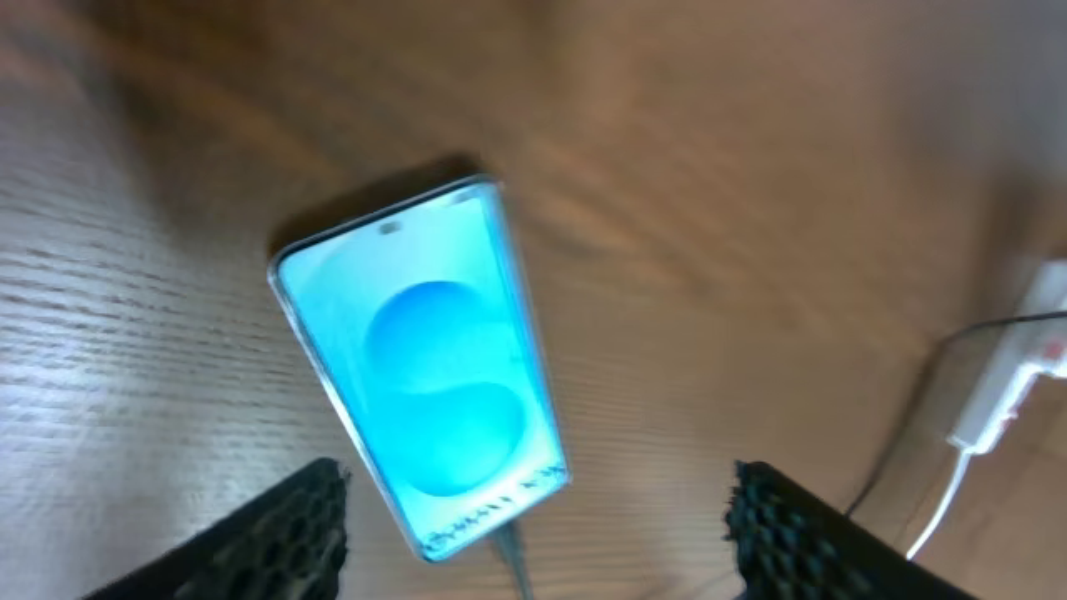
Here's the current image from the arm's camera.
grip width for the phone at column 397, row 285	7.2 cm.
lens-to-phone at column 397, row 285 distance	16.7 cm.
